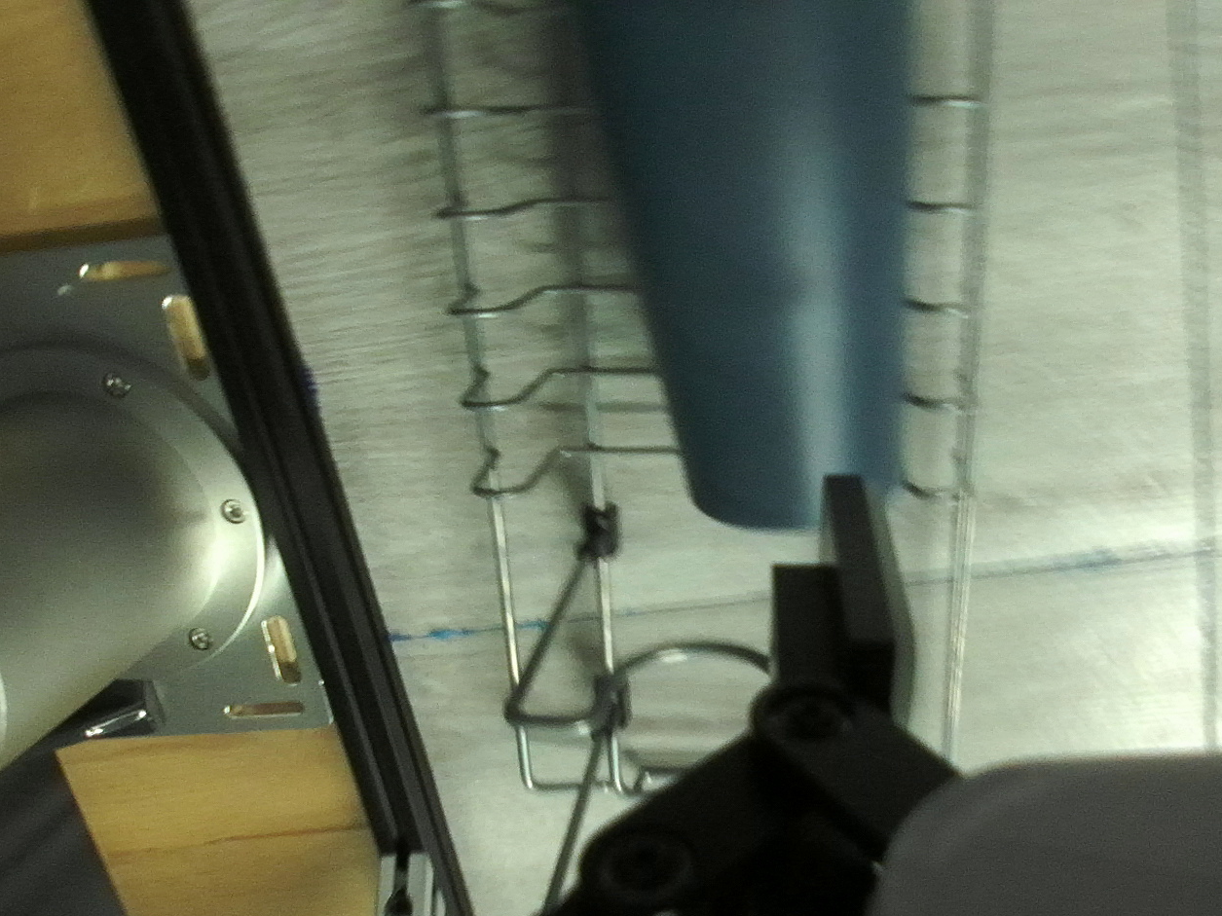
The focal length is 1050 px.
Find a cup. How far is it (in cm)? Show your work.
Pixel: (768, 253)
Edges: (634, 265), (905, 265)
Apparent size = 905 - 634 = 271 px
Actual size: about 6.8 cm
Depth = focal length * actual size / apparent size = 1050 * 6.8 / 271 = 26.3 cm
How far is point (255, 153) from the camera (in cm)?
33.1
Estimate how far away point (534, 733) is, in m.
0.400
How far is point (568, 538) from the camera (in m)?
0.369
